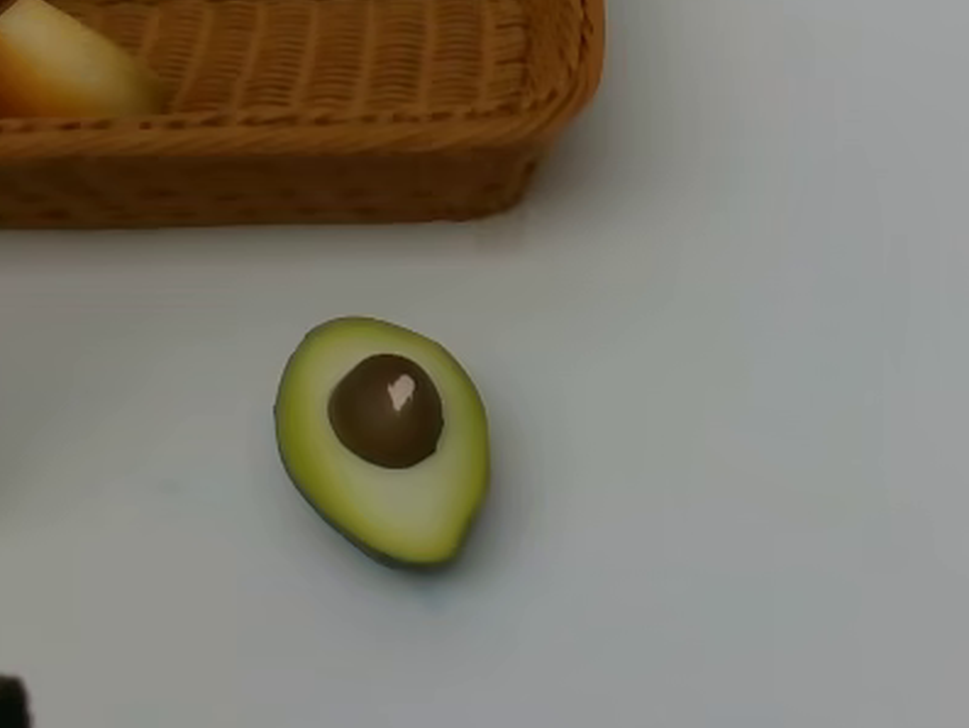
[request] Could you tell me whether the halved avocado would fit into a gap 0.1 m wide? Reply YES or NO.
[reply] YES
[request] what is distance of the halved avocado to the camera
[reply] about 0.440 m
